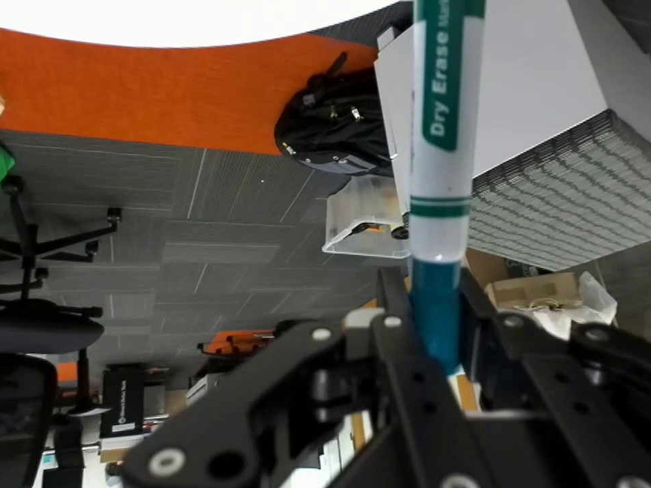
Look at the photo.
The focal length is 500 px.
1. Report the depth value at the marker at (445, 163). Give it in metres.
It's about 0.13 m away.
2. which is nearer, the surface at (108, 304) or the surface at (306, 93)
The surface at (306, 93), by the look of it.
3. Can you tell how far the surface at (586, 277) is from the camera? Give it in metres.
1.96 m or so.
4. closer to camera: the surface at (599, 221) or the surface at (202, 324)?
Should be the surface at (599, 221).
5. Please estimate how far the marker at (445, 163) lies from the surface at (108, 304). Give it in metres.
I'd say 3.78 m.
